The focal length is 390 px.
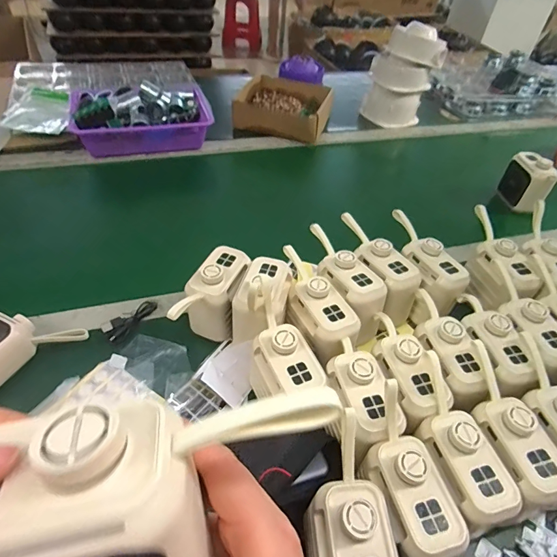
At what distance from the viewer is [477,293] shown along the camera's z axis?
1.776 ft

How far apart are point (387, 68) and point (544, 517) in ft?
3.091

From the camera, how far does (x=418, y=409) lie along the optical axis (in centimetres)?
36.6

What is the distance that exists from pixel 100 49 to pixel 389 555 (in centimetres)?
262.5

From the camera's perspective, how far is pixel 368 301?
17.92 inches

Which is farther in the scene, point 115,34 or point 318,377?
point 115,34

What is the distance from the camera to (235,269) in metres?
0.472

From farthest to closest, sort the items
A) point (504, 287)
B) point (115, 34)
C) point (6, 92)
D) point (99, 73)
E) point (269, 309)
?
point (115, 34) > point (99, 73) > point (6, 92) > point (504, 287) > point (269, 309)

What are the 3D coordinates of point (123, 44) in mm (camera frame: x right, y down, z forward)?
(-868, -1310, 2208)

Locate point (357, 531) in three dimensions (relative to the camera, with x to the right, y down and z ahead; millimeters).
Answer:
(55, 175, 272)

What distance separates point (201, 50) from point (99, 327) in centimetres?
231.6

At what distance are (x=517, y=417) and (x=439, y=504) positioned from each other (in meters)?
0.114

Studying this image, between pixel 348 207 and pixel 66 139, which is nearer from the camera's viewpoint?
pixel 66 139

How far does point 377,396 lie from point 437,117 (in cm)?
108.7

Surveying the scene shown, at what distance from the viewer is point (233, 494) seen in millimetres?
159

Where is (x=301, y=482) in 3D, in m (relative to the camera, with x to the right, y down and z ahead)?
(0.020, 0.178, 0.344)

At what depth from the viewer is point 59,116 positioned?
862mm

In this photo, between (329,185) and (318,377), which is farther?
(329,185)

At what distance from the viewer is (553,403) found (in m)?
0.372

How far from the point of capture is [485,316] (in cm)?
44.1

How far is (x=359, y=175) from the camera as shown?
1.198m

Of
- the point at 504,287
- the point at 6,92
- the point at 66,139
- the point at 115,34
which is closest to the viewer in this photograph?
the point at 504,287

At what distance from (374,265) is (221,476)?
1.236 ft
